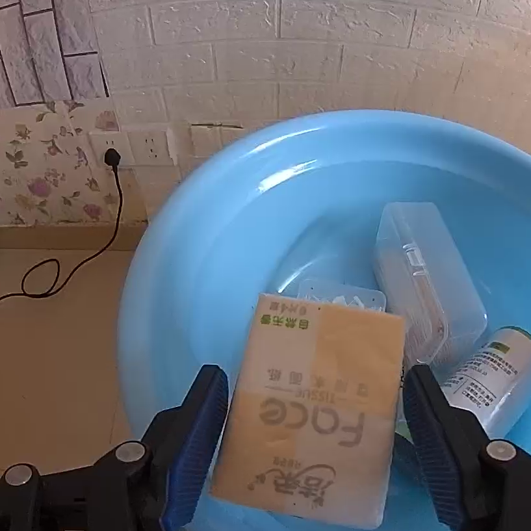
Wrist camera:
the yellow tissue pack measured width = 4 centimetres
the blue basin depth from viewpoint = 15 centimetres
estimated depth of the yellow tissue pack = 10 centimetres
